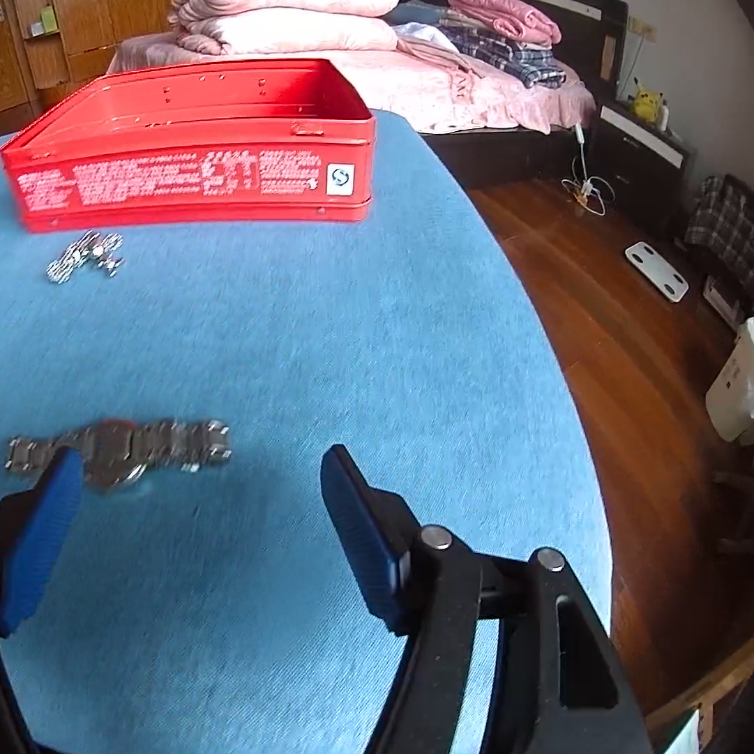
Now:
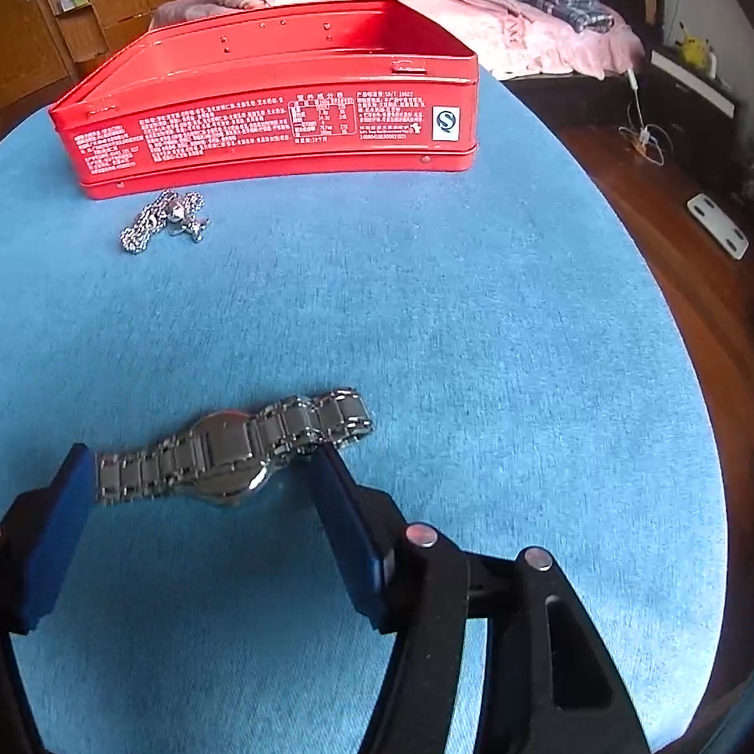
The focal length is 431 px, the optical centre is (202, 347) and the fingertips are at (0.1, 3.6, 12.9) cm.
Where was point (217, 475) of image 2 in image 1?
[101, 469]
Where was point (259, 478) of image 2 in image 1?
[133, 474]
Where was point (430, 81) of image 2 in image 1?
[326, 143]
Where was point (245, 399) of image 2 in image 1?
[131, 407]
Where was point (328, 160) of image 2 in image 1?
[234, 210]
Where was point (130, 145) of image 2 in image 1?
[65, 188]
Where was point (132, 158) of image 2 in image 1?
[65, 199]
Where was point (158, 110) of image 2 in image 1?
[91, 159]
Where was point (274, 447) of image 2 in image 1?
[148, 453]
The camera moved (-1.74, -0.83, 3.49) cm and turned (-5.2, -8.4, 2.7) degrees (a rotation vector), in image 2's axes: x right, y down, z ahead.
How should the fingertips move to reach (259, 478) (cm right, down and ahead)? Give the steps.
In image 1: (133, 474)
Lens distortion: too large to triangulate
Estimated depth ≈ 12.0 cm
Right of the camera ≈ 1.7 cm
Down from the camera ≈ 3.8 cm
From the fingertips = (right, down, depth) - fingertips = (1.7, 3.8, 12.0) - (0.1, 3.6, 12.9) = (1.6, 0.2, -0.9) cm
Would the fingertips close on that exact spot? yes
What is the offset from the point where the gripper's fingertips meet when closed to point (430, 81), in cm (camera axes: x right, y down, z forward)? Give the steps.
In image 1: (326, 143)
Lens distortion: too large to triangulate
Estimated depth ≈ 15.9 cm
Right of the camera ≈ 11.2 cm
Down from the camera ≈ -13.0 cm
From the fingertips = (right, down, depth) - fingertips = (11.2, -13.0, 15.9) - (0.1, 3.6, 12.9) = (11.1, -16.6, 3.0) cm
Would the fingertips close on that exact spot? no
